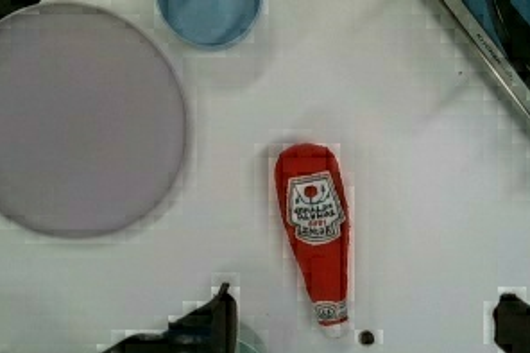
Which direction, right or left, would a robot push the small blue bowl near 212,22 to get it to the slim red ketchup bottle? Answer: right
Looking at the picture, is the slim red ketchup bottle down or up from the small blue bowl near 212,22? Just say which. Answer: down
With the small blue bowl near 212,22 as the reference, is the pale mauve-grey round plate near 68,108 to its left or right in the image? Answer: left
Which way, up or down in the image, would the slim red ketchup bottle have to slide to end up at the pale mauve-grey round plate near 68,108? Answer: up
